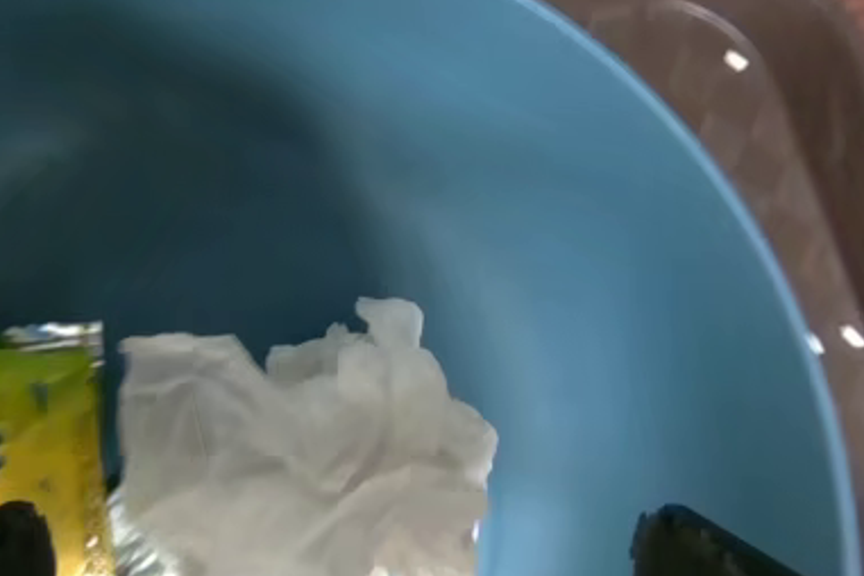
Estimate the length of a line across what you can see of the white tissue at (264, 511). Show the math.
True span ≈ 6.1 cm
Edge pixels: (143, 532), (486, 475)
Span in the image = √((486 - 143)² + (532 - 475)²) = 348 px
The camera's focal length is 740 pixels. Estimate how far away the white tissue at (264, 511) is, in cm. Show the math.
Distance from the camera = focal length × true span / span in the image = 740 × 6.1 / 348 = 13.0 cm
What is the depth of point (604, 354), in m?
0.149
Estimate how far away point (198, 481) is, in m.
0.127
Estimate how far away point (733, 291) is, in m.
0.127
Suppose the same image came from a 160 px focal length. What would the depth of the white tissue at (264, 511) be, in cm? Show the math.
Distance from the camera = focal length × true span / span in the image = 160 × 6.1 / 348 = 2.8 cm
